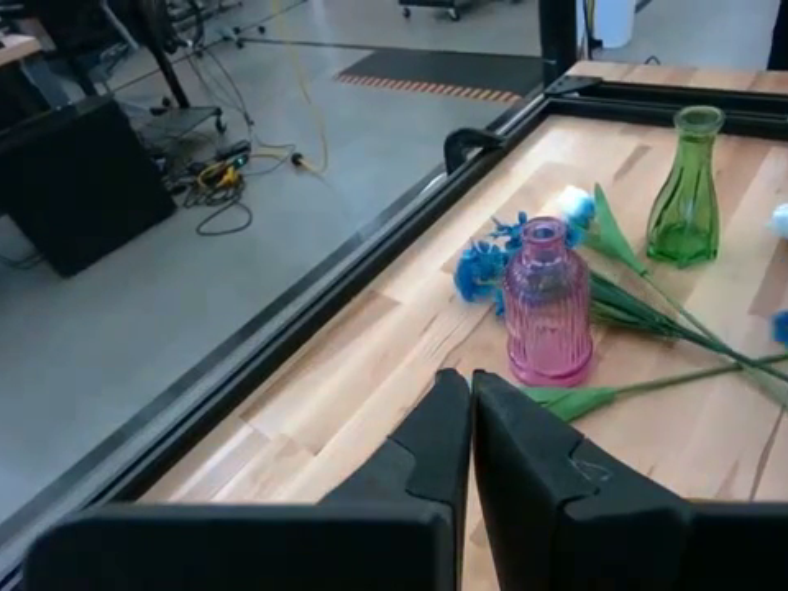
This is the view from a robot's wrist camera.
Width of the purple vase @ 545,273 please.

2.2 inches.

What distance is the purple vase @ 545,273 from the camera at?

13.6 inches.

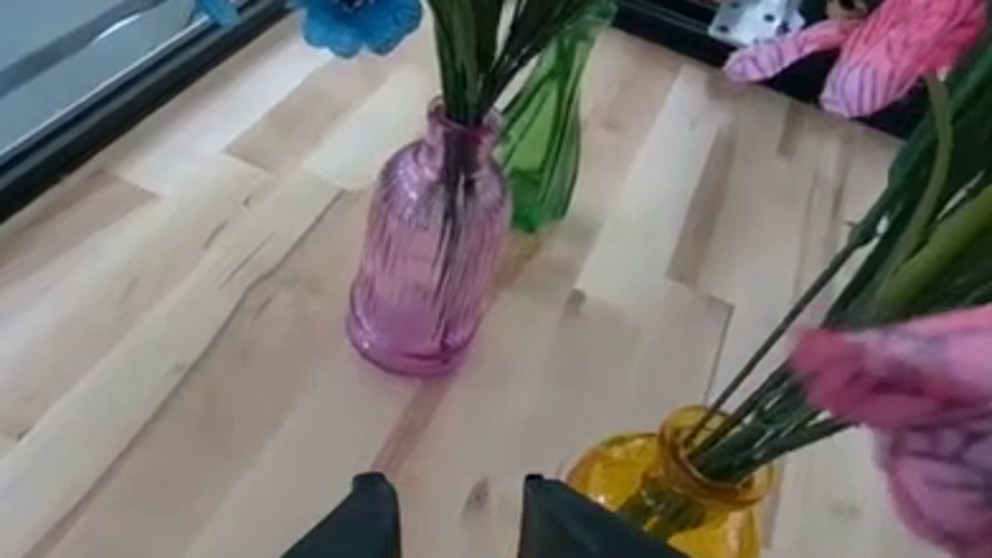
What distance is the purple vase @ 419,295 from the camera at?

14.2 inches.

